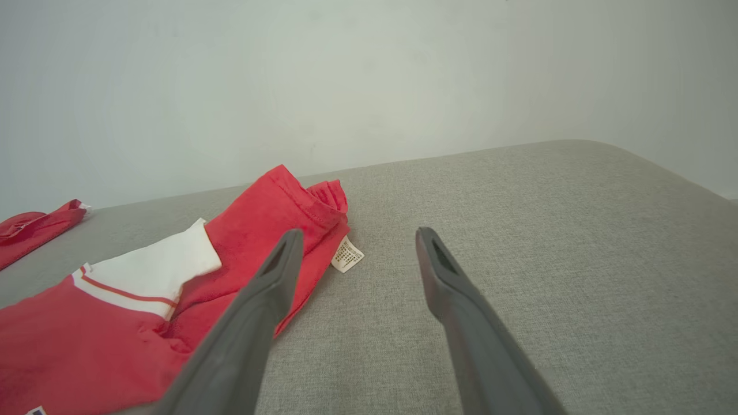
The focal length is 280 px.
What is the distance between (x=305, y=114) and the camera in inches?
22.01

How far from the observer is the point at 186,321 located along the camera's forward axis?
0.202 metres

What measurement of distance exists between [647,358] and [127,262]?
1.290 feet

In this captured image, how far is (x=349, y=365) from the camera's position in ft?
0.573

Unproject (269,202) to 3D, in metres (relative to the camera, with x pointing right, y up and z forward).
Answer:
(-0.084, 0.003, 0.243)

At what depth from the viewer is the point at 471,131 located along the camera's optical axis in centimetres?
57.2

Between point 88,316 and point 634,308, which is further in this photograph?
point 88,316

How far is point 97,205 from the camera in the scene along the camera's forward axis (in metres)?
0.671

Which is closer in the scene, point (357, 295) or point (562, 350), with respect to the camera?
point (562, 350)

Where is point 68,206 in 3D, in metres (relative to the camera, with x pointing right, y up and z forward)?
(-0.491, 0.000, 0.445)

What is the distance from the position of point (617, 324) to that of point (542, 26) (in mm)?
520

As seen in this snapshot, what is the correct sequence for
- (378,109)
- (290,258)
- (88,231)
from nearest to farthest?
(290,258) < (88,231) < (378,109)

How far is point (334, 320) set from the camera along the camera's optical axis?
201 mm

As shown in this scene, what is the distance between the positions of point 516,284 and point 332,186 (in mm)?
167

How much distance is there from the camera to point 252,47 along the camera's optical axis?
0.501 meters

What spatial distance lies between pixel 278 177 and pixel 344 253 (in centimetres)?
8.9

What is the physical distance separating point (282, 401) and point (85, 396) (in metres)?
0.129

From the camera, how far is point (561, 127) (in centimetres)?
56.5

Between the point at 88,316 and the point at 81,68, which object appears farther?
the point at 81,68

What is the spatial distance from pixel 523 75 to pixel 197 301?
60.9 cm

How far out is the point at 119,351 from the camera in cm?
18.6

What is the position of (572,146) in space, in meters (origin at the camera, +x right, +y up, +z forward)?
(0.307, 0.091, 0.417)

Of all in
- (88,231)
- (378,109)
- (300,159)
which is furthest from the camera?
(300,159)
